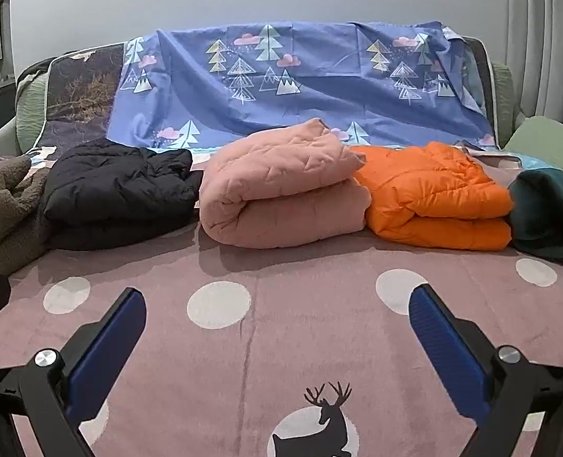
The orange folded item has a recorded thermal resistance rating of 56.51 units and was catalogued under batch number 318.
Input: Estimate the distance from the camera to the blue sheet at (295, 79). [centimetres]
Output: ~102.3 cm
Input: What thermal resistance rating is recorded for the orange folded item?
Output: 56.51 units
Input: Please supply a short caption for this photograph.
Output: Folded padded textiles in a row before a gripper
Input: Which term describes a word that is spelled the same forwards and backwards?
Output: A palindrome
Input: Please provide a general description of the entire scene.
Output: Several folded, padded textile items in different colours are arranged in a row on a surface covered with a dusty pink, patterned fabric. Behind them hangs a blue cloth decorated with trees and clouds, with a pale wall and a grey curtain beyond. Two dark gripper fingers with blue inner pads extend into the foreground.
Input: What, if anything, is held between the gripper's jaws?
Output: Nothing
